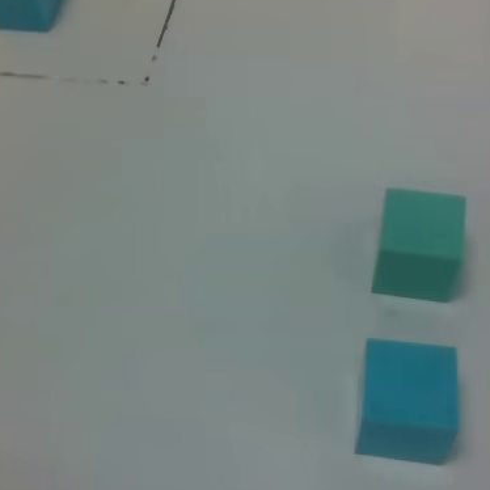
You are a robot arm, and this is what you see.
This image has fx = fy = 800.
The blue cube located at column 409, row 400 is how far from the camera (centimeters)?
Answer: 33.9 cm
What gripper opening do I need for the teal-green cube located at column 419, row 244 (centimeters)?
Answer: 3.9 cm
